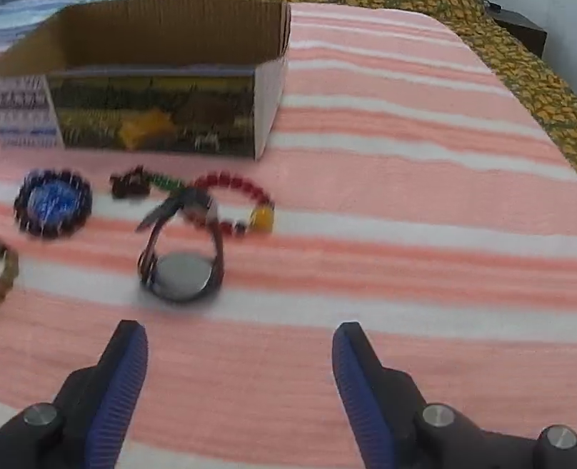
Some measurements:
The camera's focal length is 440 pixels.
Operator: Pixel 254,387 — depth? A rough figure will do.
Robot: Around 0.22 m.
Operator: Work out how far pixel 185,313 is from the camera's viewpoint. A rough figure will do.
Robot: Looks like 0.25 m.
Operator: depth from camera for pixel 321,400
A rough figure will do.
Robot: Its depth is about 0.22 m.
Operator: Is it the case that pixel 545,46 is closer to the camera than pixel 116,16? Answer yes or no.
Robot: no
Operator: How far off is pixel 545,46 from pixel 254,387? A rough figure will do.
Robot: Around 3.01 m.
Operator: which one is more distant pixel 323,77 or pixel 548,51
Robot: Pixel 548,51 is further away.
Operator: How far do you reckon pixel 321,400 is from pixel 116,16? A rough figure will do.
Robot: About 0.49 m apart.
